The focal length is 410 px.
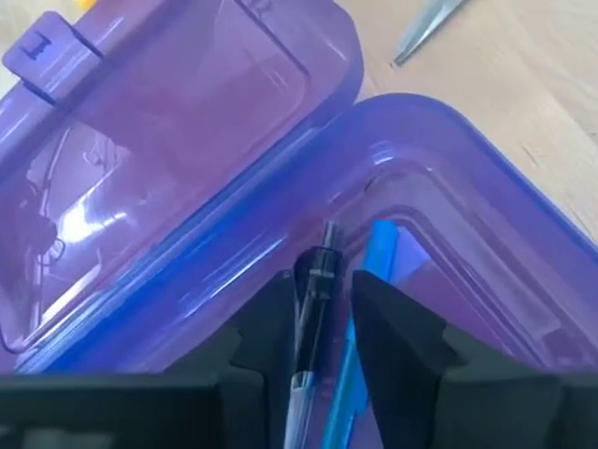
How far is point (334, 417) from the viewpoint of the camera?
0.429 feet

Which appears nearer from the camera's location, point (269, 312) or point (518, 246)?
point (269, 312)

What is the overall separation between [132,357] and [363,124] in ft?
0.423

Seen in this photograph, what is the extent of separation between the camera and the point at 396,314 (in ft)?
0.262

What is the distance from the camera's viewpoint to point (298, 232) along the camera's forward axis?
0.149 m

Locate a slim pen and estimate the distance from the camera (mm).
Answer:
(313, 296), 134 mm

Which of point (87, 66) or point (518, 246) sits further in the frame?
point (87, 66)

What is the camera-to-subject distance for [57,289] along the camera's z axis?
0.615ft

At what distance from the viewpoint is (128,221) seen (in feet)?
0.597

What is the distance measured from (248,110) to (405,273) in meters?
0.093

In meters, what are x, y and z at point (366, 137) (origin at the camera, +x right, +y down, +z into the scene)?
(0.025, -0.032, 0.150)

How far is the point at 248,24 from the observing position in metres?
0.181

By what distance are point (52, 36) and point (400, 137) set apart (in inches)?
6.66

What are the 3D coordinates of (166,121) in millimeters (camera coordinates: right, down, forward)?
(-61, -47, 186)

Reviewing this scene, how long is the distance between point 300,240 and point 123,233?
86mm

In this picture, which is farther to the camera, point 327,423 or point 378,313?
point 327,423

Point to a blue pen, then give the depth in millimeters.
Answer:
[381,247], 136 millimeters

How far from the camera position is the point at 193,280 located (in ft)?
0.518

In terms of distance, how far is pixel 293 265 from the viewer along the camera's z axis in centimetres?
14.6
